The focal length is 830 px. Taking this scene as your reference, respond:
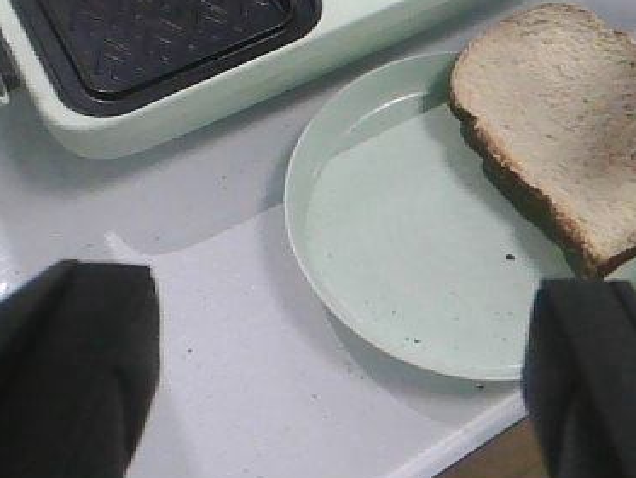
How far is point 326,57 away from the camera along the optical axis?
421 millimetres

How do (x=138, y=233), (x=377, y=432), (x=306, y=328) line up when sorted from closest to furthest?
(x=377, y=432)
(x=306, y=328)
(x=138, y=233)

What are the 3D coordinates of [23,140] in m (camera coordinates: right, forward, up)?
(-0.157, 0.451, 0.053)

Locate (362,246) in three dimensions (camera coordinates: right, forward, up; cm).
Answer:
(2.1, 40.3, -0.4)

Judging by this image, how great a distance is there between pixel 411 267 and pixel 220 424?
110 millimetres

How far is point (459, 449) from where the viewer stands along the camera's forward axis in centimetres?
36.1

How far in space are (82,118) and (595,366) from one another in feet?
1.072

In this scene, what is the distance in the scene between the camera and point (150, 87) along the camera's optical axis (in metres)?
0.390

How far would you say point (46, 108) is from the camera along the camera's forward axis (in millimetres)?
385

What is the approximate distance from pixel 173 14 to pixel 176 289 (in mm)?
139

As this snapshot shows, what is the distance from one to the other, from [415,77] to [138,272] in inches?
13.84

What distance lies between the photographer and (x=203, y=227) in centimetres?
41.9

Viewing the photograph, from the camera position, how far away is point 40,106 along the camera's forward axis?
1.270 ft

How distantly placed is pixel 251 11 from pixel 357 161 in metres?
0.094

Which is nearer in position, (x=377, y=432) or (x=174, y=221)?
(x=377, y=432)

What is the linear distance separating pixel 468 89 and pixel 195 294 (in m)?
0.167

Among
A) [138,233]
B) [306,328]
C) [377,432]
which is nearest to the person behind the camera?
[377,432]

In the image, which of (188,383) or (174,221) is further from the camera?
(174,221)

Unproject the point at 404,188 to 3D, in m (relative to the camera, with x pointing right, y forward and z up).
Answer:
(0.044, 0.420, 0.025)

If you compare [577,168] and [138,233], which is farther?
[138,233]

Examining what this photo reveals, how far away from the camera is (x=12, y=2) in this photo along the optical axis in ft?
1.383

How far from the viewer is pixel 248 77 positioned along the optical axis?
1.310 feet

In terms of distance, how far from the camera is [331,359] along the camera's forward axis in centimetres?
38.2
